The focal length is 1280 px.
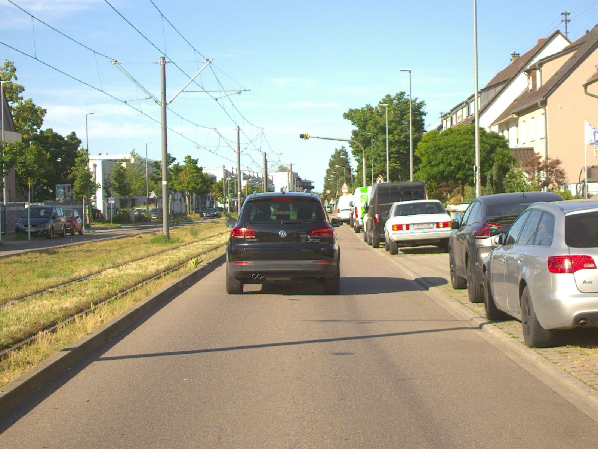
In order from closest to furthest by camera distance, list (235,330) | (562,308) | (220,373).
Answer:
(220,373), (562,308), (235,330)

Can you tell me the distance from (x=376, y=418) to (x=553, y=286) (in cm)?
402

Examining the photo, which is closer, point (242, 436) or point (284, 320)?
point (242, 436)

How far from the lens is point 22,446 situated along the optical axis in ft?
26.2

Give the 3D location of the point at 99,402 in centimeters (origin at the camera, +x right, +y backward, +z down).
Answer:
(-151, -972, 134)

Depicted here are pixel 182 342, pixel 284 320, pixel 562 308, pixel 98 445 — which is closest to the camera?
pixel 98 445

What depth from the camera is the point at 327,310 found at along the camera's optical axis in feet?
58.2

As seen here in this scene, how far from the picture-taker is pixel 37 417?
29.9ft

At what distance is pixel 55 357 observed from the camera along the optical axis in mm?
12299

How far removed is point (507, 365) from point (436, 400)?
218 centimetres

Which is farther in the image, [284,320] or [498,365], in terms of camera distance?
[284,320]

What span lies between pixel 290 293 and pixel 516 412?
11.6 meters

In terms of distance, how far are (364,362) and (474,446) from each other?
4.09m

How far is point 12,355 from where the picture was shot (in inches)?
512

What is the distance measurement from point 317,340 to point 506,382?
3.61 meters

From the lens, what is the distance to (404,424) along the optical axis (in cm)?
890

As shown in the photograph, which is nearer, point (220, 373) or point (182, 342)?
point (220, 373)

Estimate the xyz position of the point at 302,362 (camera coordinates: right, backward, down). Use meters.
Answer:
(0.04, -12.19, 1.30)

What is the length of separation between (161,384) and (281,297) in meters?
9.55

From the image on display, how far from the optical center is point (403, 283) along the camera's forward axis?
76.7 feet

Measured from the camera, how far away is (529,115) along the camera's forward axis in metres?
72.8

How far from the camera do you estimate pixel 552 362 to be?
11977 mm

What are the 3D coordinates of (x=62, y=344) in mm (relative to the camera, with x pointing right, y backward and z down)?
(-2487, -13449, 1244)
